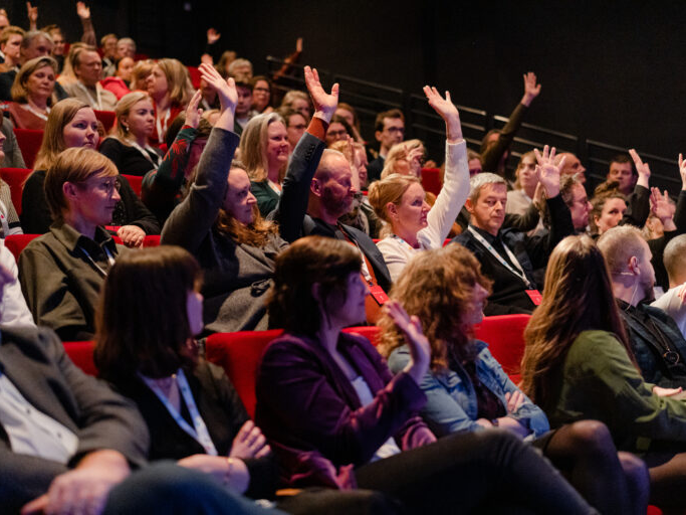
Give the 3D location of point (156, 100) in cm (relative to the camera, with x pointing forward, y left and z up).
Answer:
(499, 110, 92)

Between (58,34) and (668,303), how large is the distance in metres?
5.80

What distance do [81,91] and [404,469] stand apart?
15.0 ft

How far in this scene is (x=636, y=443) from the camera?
229cm

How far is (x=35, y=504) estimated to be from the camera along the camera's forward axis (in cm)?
136

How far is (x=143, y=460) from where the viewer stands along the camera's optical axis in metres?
1.50

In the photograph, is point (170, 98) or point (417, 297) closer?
point (417, 297)

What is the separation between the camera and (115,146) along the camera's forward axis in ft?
12.6

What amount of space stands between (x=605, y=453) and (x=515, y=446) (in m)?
0.34

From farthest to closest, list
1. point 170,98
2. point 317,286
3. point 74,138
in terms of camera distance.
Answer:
point 170,98 → point 74,138 → point 317,286

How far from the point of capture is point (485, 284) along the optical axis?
2257 millimetres

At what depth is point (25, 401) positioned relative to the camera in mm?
1543

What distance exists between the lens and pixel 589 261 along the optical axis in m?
2.23

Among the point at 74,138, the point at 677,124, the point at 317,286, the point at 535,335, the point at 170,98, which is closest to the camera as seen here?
the point at 317,286

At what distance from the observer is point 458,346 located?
216 centimetres

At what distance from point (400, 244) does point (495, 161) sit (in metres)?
2.08

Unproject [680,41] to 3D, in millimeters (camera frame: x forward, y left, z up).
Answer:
(6430, -2585, 1650)

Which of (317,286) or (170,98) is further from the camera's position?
(170,98)

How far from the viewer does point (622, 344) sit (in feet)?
7.23

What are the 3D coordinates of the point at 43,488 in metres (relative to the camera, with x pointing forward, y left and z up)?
(1.41, 0.50, -0.38)

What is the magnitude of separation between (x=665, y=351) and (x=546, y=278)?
0.57 meters

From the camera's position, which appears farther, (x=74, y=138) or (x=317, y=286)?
(x=74, y=138)

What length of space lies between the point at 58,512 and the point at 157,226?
73.1 inches
